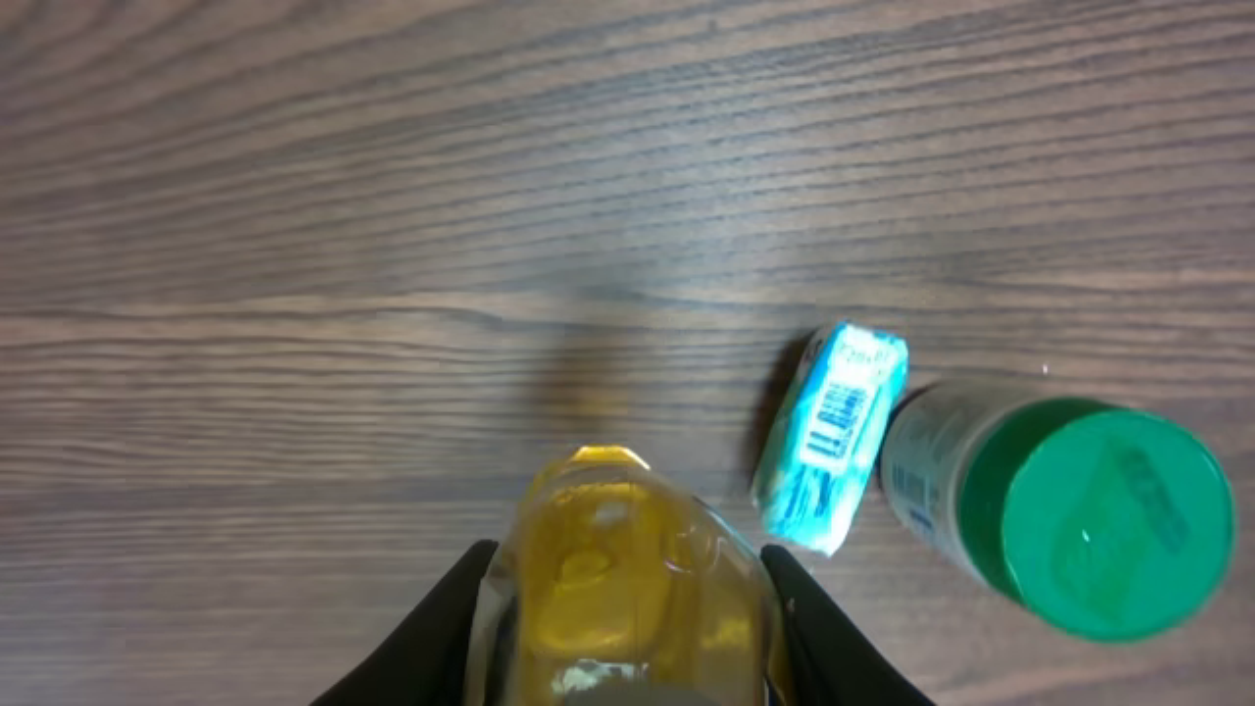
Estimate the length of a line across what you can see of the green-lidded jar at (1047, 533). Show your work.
Real span ≈ 6.2 cm
Edges: (1026, 607), (1088, 398)
Span in the image = √((1088 - 1026)² + (607 - 398)²) = 218 px
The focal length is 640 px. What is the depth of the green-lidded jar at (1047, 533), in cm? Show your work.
Depth = focal length · real span / span in the image = 640 · 6.2 / 218 = 18.2 cm
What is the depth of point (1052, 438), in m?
0.173
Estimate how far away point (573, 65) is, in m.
0.247
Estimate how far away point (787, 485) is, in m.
0.215
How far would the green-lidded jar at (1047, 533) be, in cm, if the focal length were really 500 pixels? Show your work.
Depth = focal length · real span / span in the image = 500 · 6.2 / 218 = 14.2 cm
